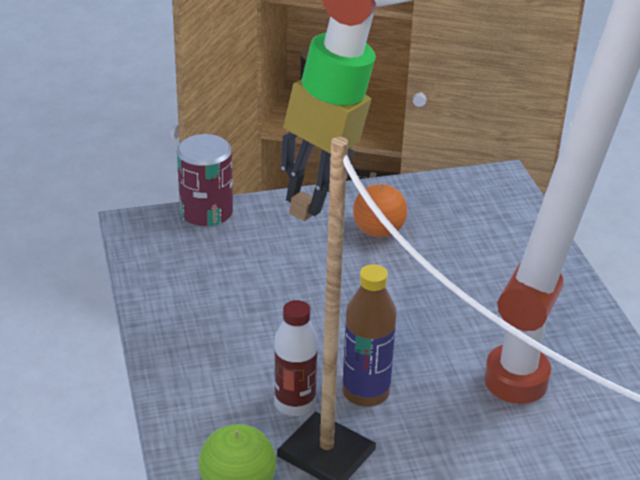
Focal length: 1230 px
For the can, the width is 0.07 meters.
The physical width of the bottle at pixel (369, 340) comes out to 0.05 meters.
At its longest, the can measures roughly 0.13 meters.
A straight line from the cube at pixel (301, 206) to the bottle at pixel (369, 340) would be 0.19 meters long.
